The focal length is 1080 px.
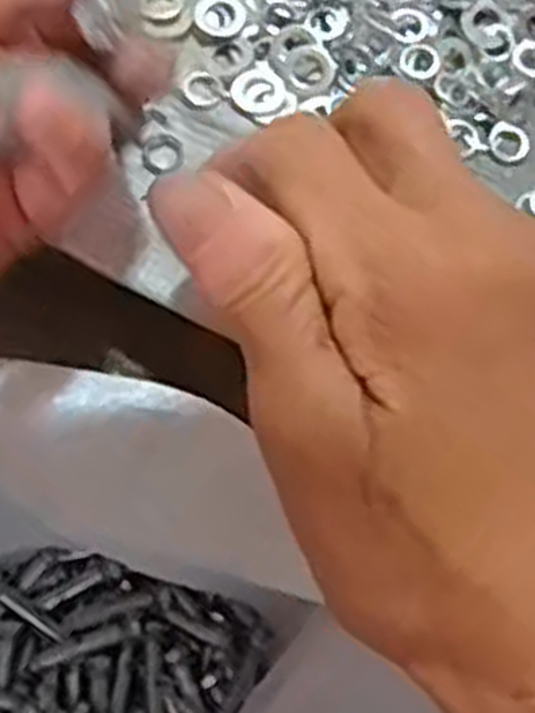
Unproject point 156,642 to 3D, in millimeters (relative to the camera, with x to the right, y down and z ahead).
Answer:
(-57, 145, 576)

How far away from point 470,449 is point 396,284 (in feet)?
0.108

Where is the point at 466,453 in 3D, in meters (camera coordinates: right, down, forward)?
(0.036, 0.017, 0.200)

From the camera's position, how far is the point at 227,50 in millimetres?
308

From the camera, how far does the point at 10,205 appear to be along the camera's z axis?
9.44 inches

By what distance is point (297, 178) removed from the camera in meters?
0.213

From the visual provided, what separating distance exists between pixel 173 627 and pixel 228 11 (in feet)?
1.219

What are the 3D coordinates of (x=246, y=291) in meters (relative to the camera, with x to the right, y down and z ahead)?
(-0.004, -0.013, 0.204)

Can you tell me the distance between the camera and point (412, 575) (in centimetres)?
20.6

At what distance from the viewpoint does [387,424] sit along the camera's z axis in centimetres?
19.6

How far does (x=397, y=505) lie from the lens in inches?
7.92

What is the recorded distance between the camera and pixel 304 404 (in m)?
0.201

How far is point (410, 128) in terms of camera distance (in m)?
0.226

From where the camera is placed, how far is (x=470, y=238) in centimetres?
20.4

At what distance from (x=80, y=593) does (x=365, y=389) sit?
16.31 inches
